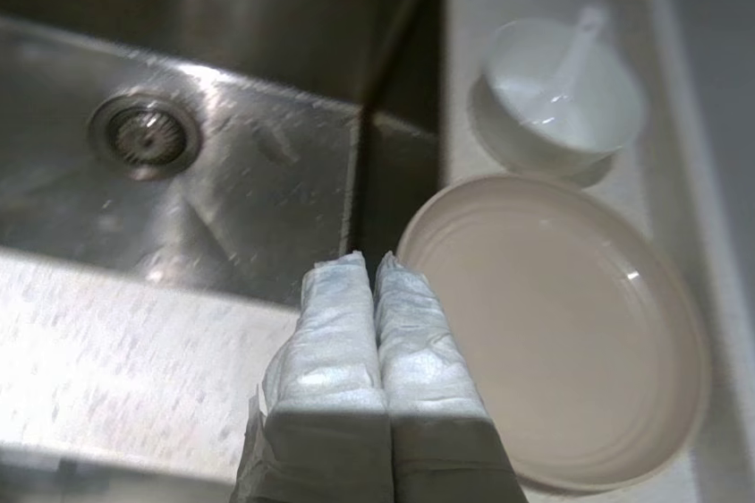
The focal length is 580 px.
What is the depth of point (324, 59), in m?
0.65
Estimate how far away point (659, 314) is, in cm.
35.7
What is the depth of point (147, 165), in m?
0.61
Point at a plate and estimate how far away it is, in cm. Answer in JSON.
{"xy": [555, 328], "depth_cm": 35.1}
